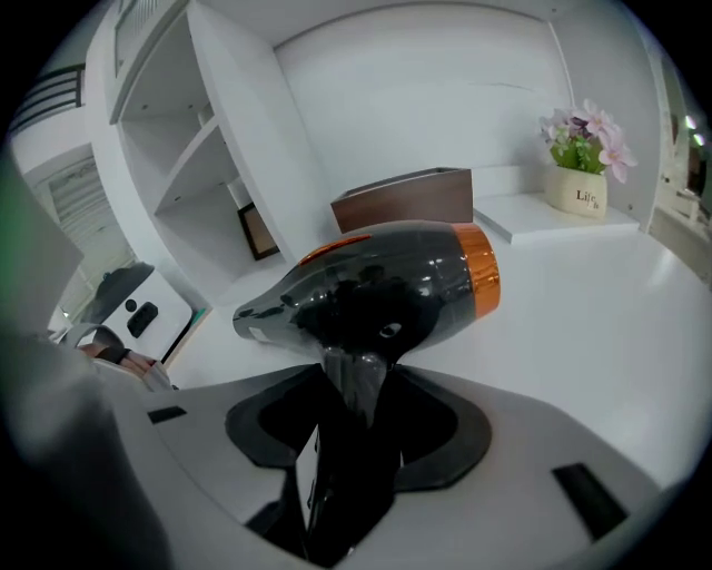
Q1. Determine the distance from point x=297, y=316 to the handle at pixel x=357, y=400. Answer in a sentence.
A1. The Euclidean distance from point x=297, y=316 to the handle at pixel x=357, y=400 measures 64 mm.

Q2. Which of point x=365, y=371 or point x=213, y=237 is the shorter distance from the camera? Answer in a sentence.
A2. Of point x=365, y=371 and point x=213, y=237, the lower depth value goes to point x=365, y=371.

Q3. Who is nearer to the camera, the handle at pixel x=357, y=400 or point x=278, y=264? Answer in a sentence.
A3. Between the handle at pixel x=357, y=400 and point x=278, y=264, the one that comes first in depth is the handle at pixel x=357, y=400.

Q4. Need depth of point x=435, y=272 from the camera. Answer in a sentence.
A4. Relative to the camera, point x=435, y=272 sits at a depth of 86 mm.

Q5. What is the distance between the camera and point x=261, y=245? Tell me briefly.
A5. Point x=261, y=245 sits 431 mm from the camera.

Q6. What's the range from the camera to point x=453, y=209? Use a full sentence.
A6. The distance from the camera to point x=453, y=209 comes out to 208 mm.

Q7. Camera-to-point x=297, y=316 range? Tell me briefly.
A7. The range from the camera to point x=297, y=316 is 108 mm.

